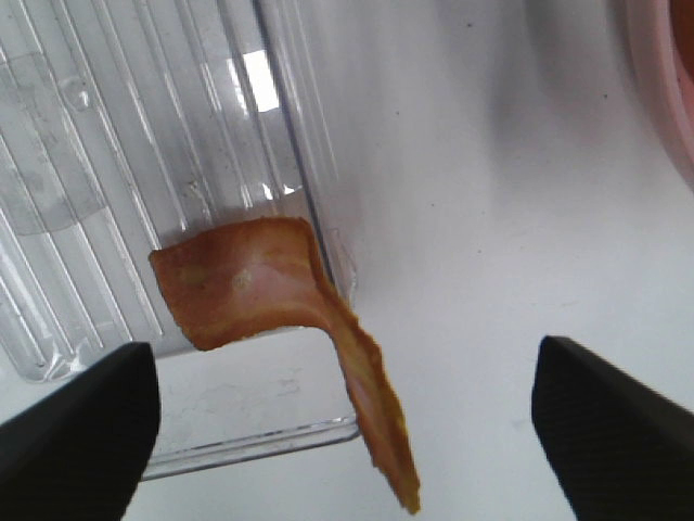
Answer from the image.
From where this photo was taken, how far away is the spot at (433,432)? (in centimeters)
I'd estimate 21.0 centimeters.
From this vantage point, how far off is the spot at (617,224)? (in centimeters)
I'd estimate 18.0 centimeters.
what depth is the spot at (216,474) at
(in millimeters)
Depth: 215 millimeters.
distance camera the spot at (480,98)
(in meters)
About 0.163 meters from the camera.
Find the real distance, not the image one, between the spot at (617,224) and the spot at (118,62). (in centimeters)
Best guess: 16.5 centimeters.
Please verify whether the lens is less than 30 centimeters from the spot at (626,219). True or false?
True.
